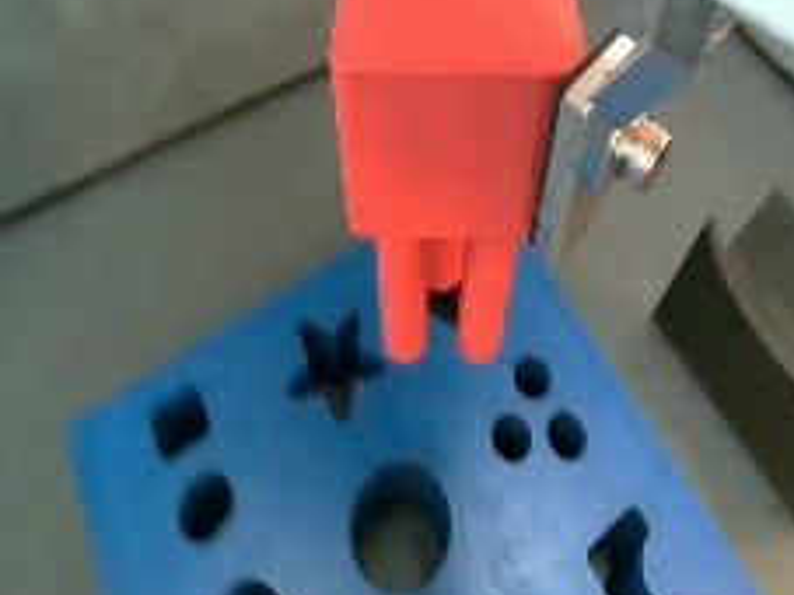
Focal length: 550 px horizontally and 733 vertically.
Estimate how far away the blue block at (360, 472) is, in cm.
24.2
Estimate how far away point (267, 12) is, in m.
0.390
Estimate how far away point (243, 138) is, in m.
0.385
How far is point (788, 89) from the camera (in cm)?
45.7
